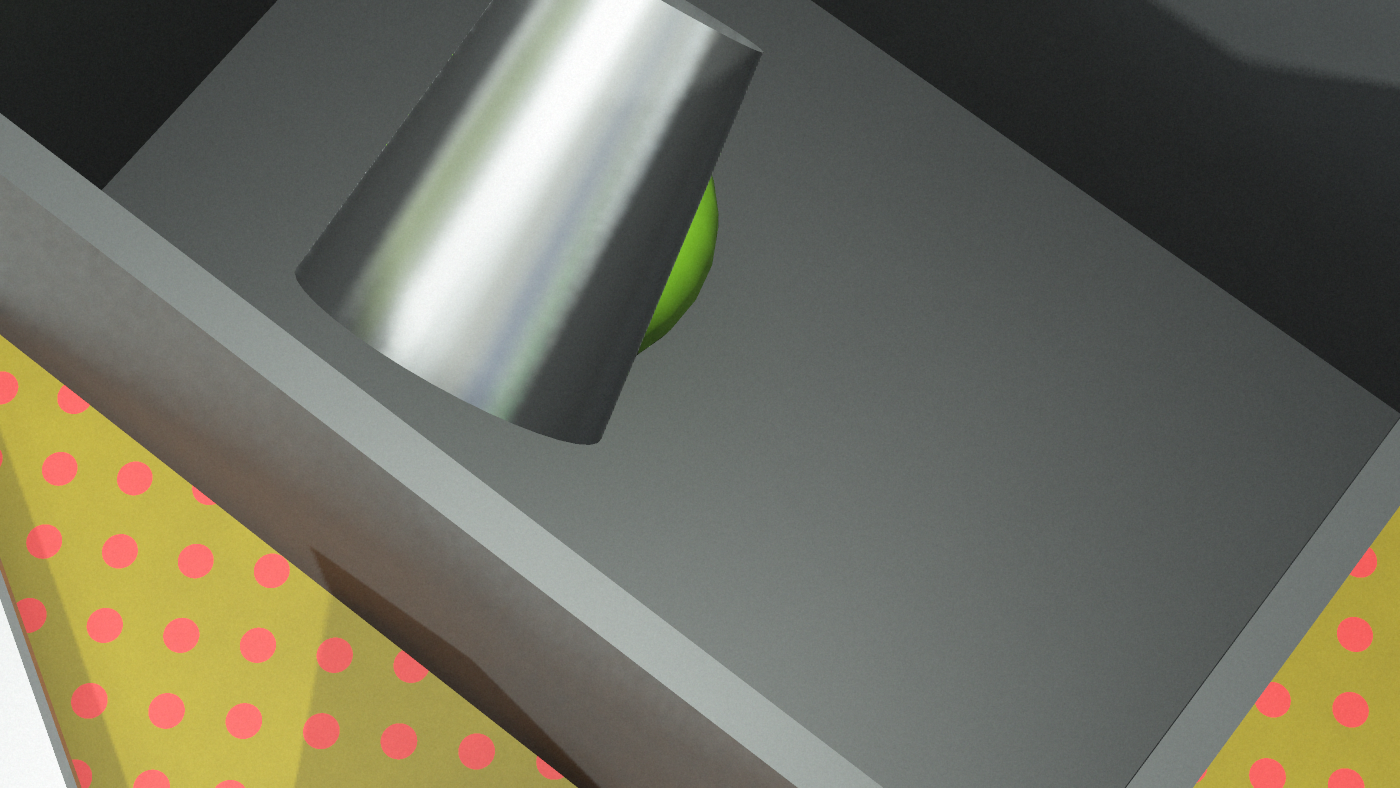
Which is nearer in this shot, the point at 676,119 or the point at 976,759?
the point at 676,119

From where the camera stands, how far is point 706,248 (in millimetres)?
651

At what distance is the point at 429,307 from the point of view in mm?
561

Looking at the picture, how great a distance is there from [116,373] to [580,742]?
0.13 m

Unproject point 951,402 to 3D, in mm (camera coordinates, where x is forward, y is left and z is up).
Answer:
(687, -60, -2)

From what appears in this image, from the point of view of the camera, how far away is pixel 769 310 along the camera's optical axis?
27.33 inches

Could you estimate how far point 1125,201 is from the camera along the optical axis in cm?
69.4

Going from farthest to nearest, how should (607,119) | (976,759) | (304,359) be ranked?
1. (976,759)
2. (607,119)
3. (304,359)

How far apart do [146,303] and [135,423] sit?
13.7 cm

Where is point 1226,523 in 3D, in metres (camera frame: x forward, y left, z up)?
(0.678, -0.124, -0.031)

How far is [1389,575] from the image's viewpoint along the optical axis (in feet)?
2.22

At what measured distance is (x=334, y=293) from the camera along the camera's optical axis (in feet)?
1.87

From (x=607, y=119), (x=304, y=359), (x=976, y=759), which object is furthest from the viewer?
(x=976, y=759)

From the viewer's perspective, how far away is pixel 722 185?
0.70 meters

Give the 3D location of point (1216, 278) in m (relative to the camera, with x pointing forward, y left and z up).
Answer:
(0.694, -0.125, 0.028)

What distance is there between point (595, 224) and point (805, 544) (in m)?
0.14

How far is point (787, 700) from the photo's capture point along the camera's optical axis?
0.66 metres

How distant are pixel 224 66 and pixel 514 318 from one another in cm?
18.5

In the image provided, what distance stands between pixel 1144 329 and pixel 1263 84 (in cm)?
10.3

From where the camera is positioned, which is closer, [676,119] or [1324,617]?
[676,119]

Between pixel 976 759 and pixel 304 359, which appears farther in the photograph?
pixel 976 759

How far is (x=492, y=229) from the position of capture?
56.0 centimetres

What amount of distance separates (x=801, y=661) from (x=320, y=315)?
0.469ft
